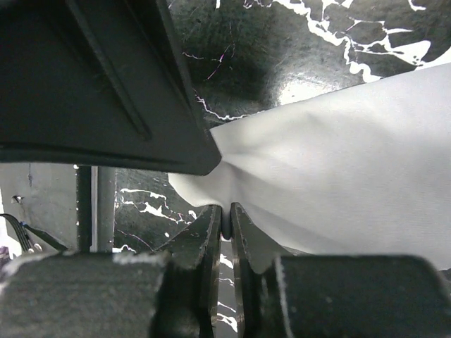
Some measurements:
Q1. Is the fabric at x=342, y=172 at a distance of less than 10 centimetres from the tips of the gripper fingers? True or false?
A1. true

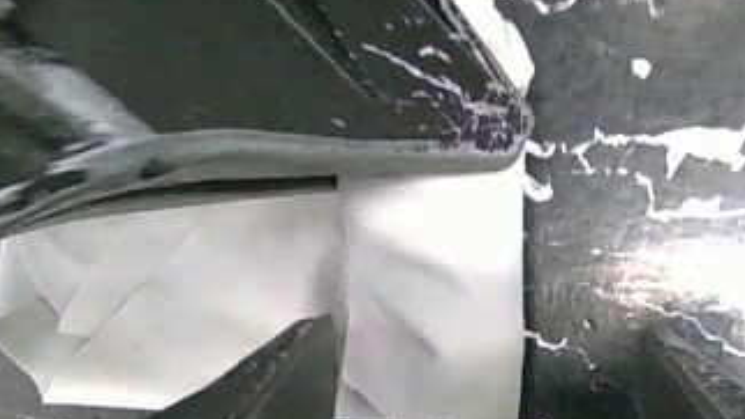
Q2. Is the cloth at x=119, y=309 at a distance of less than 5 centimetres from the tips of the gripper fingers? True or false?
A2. false

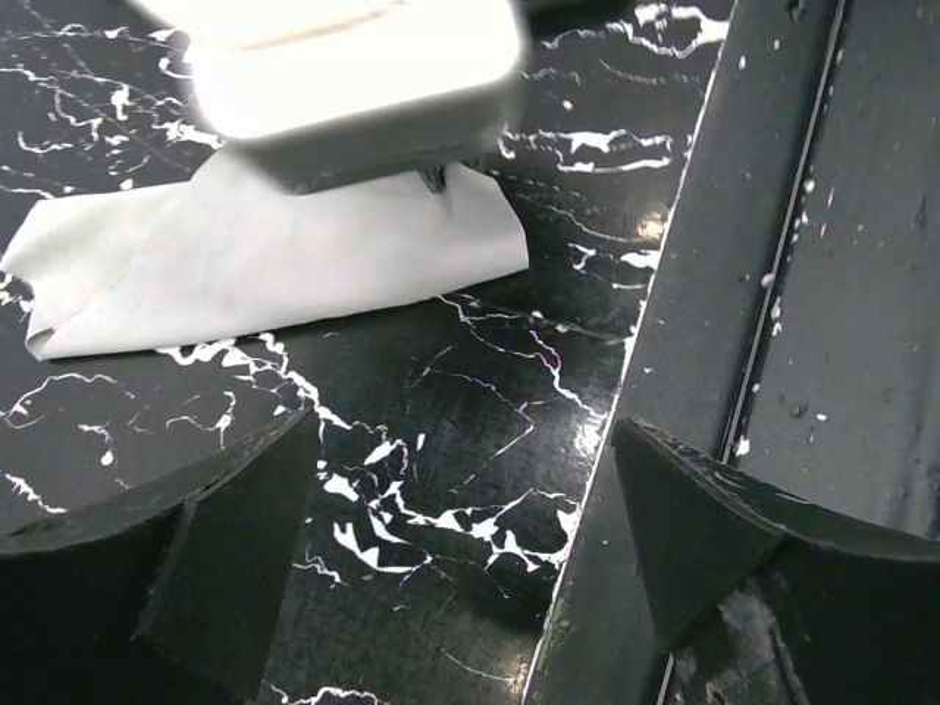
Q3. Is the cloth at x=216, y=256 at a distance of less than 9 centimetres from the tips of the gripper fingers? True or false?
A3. false

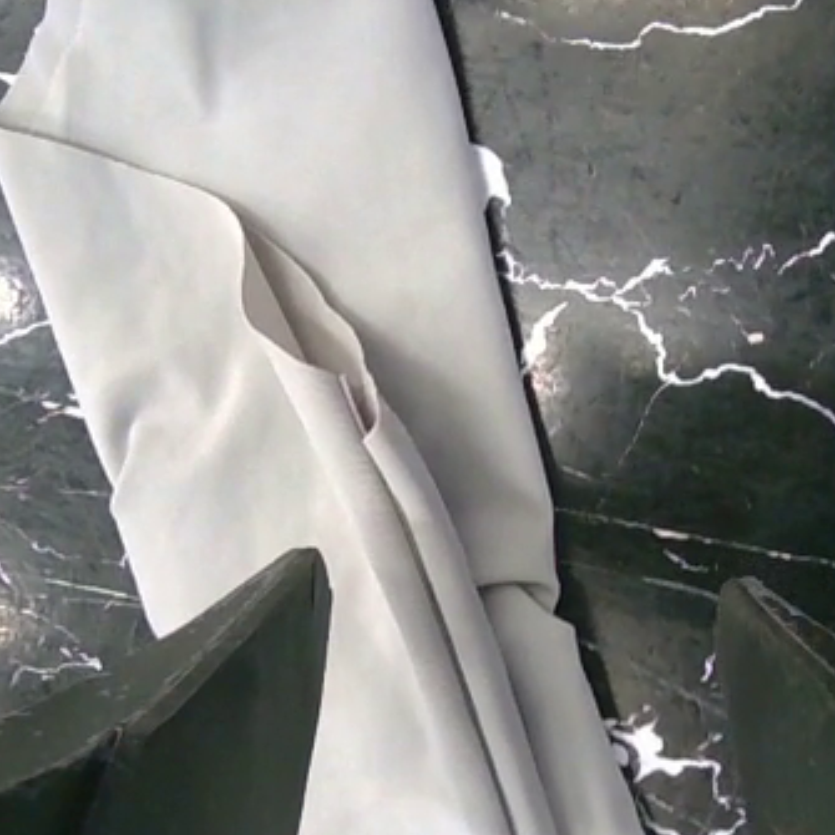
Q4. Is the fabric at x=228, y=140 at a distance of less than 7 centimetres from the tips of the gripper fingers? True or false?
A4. false

